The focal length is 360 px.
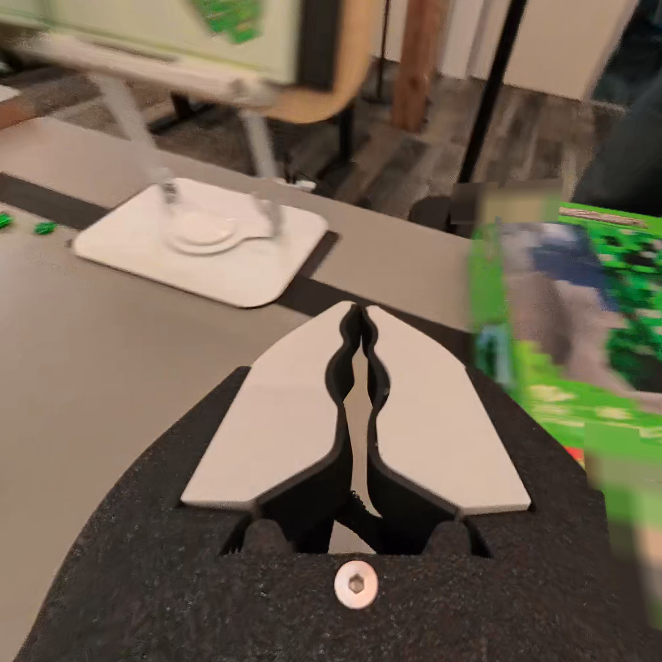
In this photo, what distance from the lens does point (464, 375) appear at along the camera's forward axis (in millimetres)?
90

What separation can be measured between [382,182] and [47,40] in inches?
66.92

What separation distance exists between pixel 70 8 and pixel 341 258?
0.269m

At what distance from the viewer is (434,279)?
1.227ft

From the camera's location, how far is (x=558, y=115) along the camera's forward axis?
2.548 m

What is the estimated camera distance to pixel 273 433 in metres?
0.078

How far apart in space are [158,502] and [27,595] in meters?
0.221

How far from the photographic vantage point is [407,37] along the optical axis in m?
1.896

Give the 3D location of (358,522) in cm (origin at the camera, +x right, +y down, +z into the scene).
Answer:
(1.9, 12.1, 22.4)

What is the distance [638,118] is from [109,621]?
34.34 inches

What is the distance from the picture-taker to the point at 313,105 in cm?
24.5

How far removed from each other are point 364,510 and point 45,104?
296.0 centimetres

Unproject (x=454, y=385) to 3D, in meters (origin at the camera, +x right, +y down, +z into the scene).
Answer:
(0.031, 0.014, 0.087)

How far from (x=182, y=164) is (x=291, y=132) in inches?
73.73

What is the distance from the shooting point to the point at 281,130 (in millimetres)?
2143

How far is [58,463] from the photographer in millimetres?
251

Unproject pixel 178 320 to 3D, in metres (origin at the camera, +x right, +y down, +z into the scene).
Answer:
(-0.131, -0.009, 0.333)

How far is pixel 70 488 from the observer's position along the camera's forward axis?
0.241m
